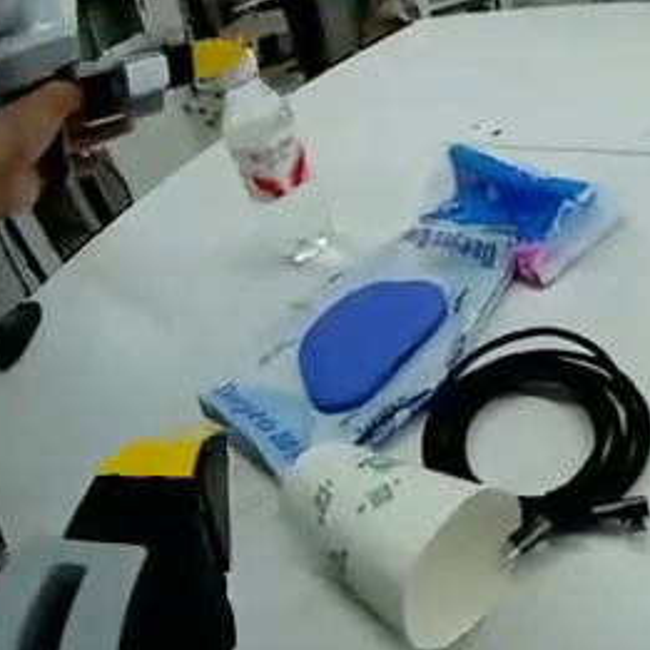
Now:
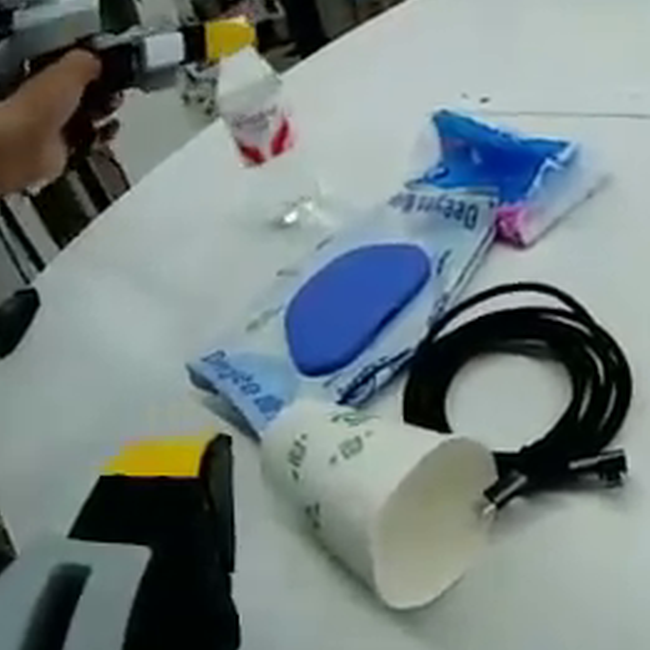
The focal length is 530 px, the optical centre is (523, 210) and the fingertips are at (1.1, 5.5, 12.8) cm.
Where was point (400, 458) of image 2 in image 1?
[431, 509]
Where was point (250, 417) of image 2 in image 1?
[265, 453]
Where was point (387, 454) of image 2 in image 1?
[416, 504]
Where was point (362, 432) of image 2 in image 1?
[389, 480]
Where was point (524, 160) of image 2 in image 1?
[542, 199]
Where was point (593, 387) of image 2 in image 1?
[615, 432]
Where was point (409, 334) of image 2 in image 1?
[428, 374]
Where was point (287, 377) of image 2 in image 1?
[303, 413]
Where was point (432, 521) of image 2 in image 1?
[457, 565]
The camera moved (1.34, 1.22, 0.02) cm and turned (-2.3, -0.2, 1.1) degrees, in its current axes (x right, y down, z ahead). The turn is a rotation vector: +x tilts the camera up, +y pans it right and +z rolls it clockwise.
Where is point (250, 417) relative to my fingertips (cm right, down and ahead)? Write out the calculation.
In image 1: (265, 453)
Lens distortion: too large to triangulate
Depth by eye ≈ 24.0 cm
Right of the camera ≈ -14.6 cm
Down from the camera ≈ 11.1 cm
From the fingertips = (right, down, depth) - fingertips = (-14.6, 11.1, 24.0) - (1.1, 5.5, 12.8) = (-15.7, 5.6, 11.2) cm
Between the fingers? no
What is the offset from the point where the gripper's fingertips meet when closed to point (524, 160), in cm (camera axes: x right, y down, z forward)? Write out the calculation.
In image 1: (542, 199)
Lens distortion: small
With the camera's turn undone = (542, 199) rotated by (2.3, 0.2, -1.1) degrees = (543, 177)
Disparity in x = 543 - 524 = 19 px
Pixels from centre = 543 - 523 = 20 px
Depth = (focal length · move right - pixels from centre · move ahead) / disparity = (530 · 1.34 - 20 · 0.02) / 19 = (710.2 - 0.4) / 19 = 709.8 / 19 = 37.4 cm
Right of the camera = (x - centre x) · depth / focal length = (524 - 523) · 37.4 / 530 = 0.1 cm
Down from the camera = (y - centre y) · depth / focal length = (160 - 210) · 37.4 / 530 = -3.5 cm
From the fingertips = (right, down, depth) - fingertips = (0.1, -3.5, 37.4) - (1.1, 5.5, 12.8) = (-1.0, -9.0, 24.6) cm
Between the fingers? no
